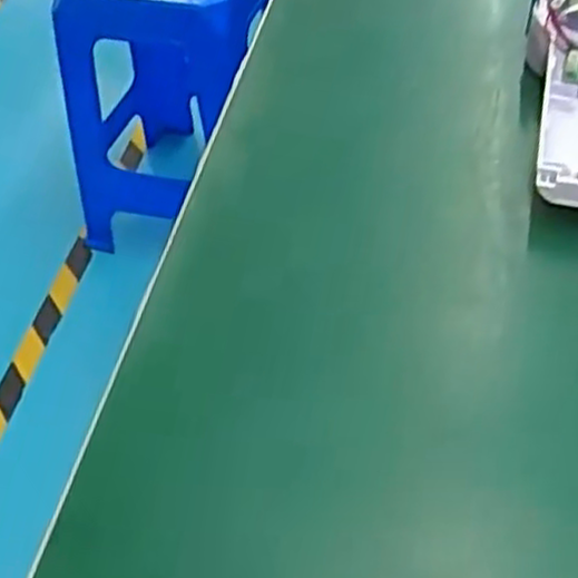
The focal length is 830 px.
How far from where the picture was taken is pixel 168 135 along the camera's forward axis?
166.2cm

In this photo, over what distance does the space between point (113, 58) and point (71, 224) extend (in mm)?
372

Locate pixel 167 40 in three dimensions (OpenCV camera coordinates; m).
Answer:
(-0.175, -0.358, 1.197)

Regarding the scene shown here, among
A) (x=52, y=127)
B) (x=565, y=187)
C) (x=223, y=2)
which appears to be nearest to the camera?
(x=565, y=187)

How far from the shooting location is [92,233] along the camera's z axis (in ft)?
4.78

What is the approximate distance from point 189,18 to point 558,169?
0.87 metres

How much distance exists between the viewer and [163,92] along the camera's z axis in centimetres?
151.4

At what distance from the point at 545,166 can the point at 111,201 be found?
1.12m

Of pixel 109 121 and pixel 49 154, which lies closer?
pixel 109 121

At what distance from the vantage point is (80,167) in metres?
1.42

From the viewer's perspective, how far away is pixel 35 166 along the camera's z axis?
153.2 cm

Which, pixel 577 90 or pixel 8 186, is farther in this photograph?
pixel 8 186

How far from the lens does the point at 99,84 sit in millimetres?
1261

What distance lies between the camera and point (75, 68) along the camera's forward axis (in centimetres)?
124.7

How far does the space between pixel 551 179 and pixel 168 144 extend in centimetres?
135.2

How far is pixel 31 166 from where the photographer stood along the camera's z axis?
153.3cm

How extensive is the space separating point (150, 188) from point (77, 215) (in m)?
0.18

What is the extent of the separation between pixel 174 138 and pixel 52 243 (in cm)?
32.6

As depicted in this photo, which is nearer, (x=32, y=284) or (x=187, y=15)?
(x=187, y=15)

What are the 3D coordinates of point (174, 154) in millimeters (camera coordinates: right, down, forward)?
(-227, -267, 1653)

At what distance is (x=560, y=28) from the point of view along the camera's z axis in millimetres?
440

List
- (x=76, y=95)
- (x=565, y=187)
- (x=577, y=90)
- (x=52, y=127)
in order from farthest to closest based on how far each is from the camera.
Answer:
(x=52, y=127)
(x=76, y=95)
(x=577, y=90)
(x=565, y=187)

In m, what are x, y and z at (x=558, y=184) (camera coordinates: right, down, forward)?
(0.123, -0.048, 0.373)
